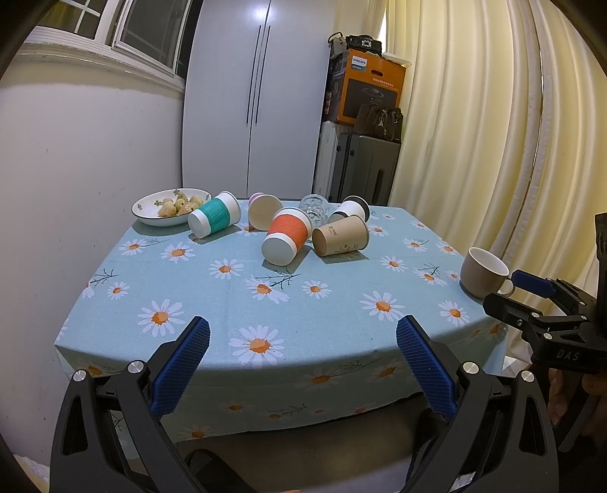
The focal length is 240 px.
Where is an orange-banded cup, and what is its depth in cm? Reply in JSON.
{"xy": [289, 230], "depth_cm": 37.3}
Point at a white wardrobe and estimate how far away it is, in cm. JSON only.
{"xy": [260, 57], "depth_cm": 117.8}
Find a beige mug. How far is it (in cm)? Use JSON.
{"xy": [483, 274], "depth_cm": 32.7}
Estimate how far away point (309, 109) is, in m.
1.47
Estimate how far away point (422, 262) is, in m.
0.45
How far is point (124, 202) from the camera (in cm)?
75.7
